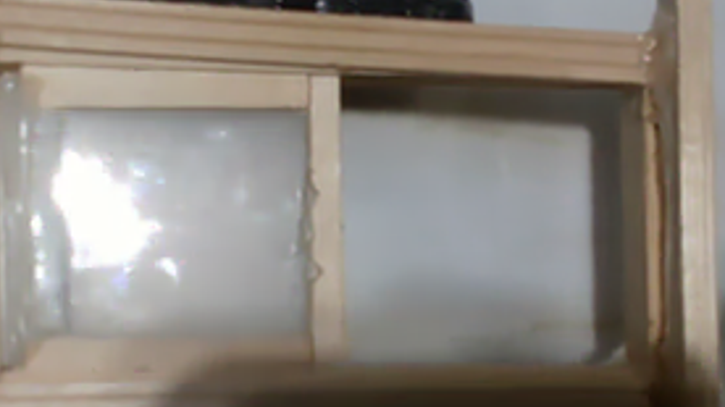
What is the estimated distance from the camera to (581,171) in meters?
0.249

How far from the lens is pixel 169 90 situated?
0.201 m

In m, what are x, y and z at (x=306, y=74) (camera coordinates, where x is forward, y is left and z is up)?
(0.206, 0.010, 0.022)

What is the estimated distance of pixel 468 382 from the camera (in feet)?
0.674

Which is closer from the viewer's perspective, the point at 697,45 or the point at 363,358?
the point at 697,45

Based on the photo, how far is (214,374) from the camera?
7.84 inches

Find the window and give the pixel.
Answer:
[308,321]

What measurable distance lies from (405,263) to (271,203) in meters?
0.041

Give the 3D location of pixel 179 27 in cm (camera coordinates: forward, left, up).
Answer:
(19.9, 3.1, 2.9)

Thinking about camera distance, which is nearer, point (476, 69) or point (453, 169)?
point (476, 69)

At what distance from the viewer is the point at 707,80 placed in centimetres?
21.1

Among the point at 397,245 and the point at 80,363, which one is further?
the point at 397,245

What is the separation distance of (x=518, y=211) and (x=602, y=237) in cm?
1.9

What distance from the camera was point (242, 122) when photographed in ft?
0.676

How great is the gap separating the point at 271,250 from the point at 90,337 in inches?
1.36

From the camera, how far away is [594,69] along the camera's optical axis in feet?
0.693

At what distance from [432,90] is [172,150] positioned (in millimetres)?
62

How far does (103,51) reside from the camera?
198mm
